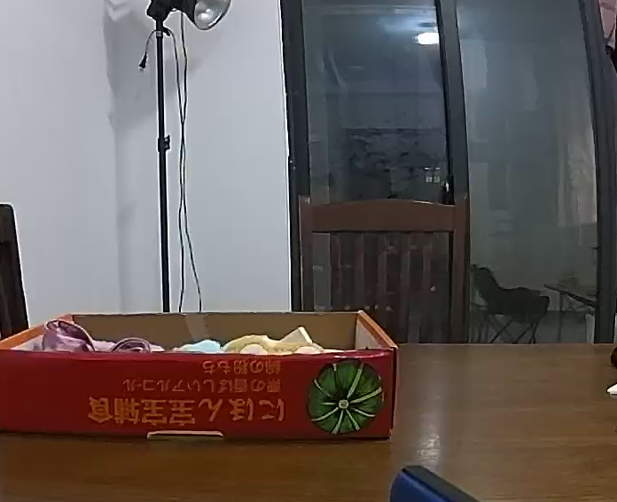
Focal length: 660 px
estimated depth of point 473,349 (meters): 0.861
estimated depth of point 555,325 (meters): 2.334
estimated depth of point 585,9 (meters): 2.215
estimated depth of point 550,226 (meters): 2.302
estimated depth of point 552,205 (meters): 2.295
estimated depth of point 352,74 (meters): 2.324
